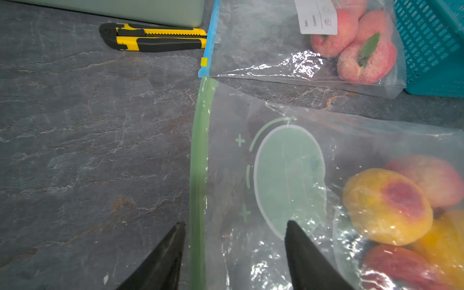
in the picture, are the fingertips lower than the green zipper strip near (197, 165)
Yes.

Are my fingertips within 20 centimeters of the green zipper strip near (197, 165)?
Yes.

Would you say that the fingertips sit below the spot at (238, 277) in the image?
No.

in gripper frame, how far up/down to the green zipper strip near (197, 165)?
Down: 2.4 centimeters.

